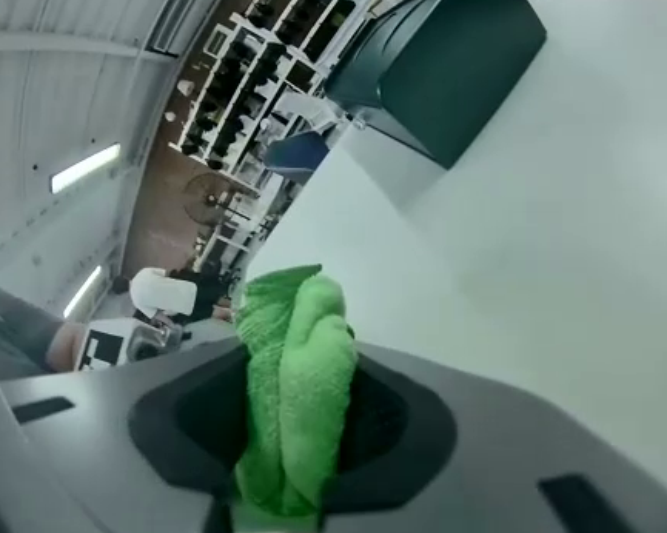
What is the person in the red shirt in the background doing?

The shirt is white, not red.

Depth of the green cloth @ [291, 407] from the viewer? A rough figure will do. Answer in a sentence.

The distance between the lens and the green cloth @ [291, 407] is 8 centimetres.

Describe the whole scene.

A tilted wide-angle view shows a green cloth at a grey and black gripper, next to a broad pale surface with a dark green container on it. Behind are white shelves full of dark items, a standing fan and a person in a white top. Bright lights hang along the pale ceiling.

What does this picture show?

A gripper's-eye view of a workshop-like room, with a bunched-up green cloth at the gripper, a pale work surface and a dark green bin-like container.

How far is the green cloth @ [291, 407] from pixel [487, 107]? A rough figure will do. Answer in a sentence.

The vector from the green cloth @ [291, 407] to pixel [487, 107] has a length of 20 centimetres.

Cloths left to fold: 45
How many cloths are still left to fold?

45 cloths

How much distance separates the camera from pixel [398, 130]? A rough figure will do. Answer in a sentence.

In camera coordinates, pixel [398, 130] has a depth of 16 centimetres.

